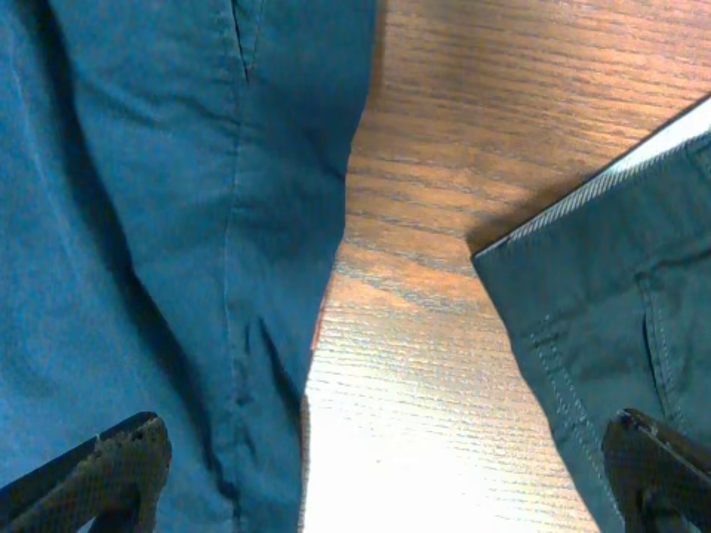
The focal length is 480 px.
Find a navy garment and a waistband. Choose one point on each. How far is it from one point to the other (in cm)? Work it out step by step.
Navy garment: pixel (134, 125), depth ≈ 18.0 cm
Waistband: pixel (699, 190), depth ≈ 23.3 cm
Difference across the image ≈ 24.9 cm
Depth difference = 23.3 - 18.0 = 5.3 cm
Straight-line distance = sqrt(difference across the image^2 + depth difference^2) = sqrt(24.9^2 + 5.3^2) = 25.5 cm
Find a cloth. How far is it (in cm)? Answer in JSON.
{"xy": [676, 289], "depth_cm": 23.3}
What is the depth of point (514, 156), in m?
0.23
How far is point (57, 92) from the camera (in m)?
0.17
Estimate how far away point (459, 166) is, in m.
0.23
